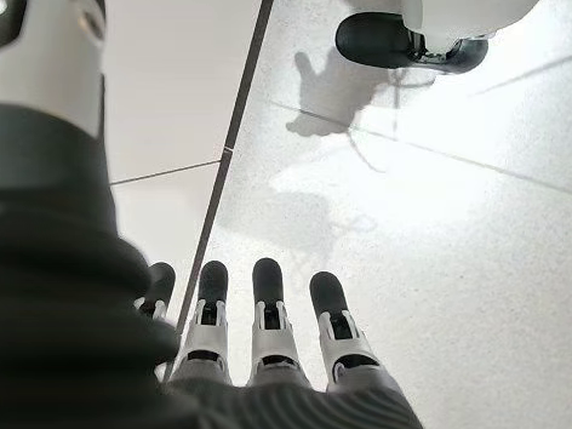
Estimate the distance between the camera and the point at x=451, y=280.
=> around 24.1 inches
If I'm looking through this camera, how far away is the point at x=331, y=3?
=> around 21.6 inches
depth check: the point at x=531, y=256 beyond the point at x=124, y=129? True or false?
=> true
